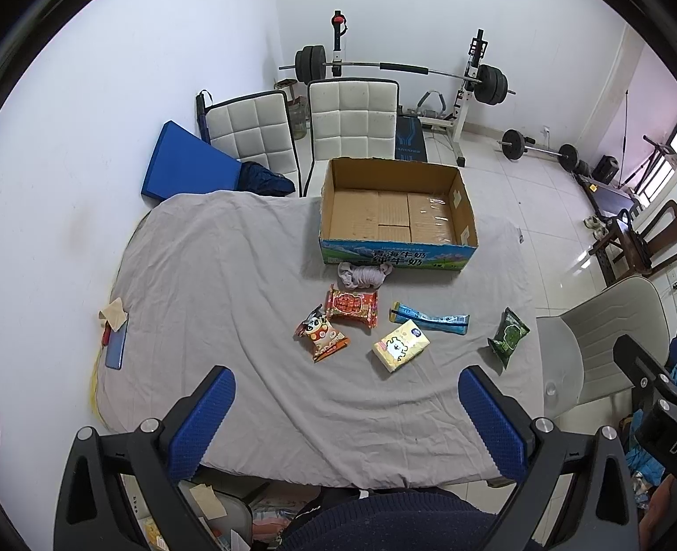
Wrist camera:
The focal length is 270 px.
Q: Estimate the extra distance from the camera to the spot at (504, 124) compared with the spot at (580, 252). Answer in a sentence.
A: Measured from the camera, the spot at (504, 124) sits behind the spot at (580, 252) by 0.5 m.
Q: Estimate the extra distance from the camera to the spot at (342, 73) compared with the spot at (440, 199). Answer in a sentence.
A: Measured from the camera, the spot at (342, 73) sits behind the spot at (440, 199) by 1.0 m.
Q: Estimate the extra distance from the camera to the spot at (545, 136) compared with the spot at (398, 180). Answer in a sentence.
A: Measured from the camera, the spot at (545, 136) sits behind the spot at (398, 180) by 1.2 m.
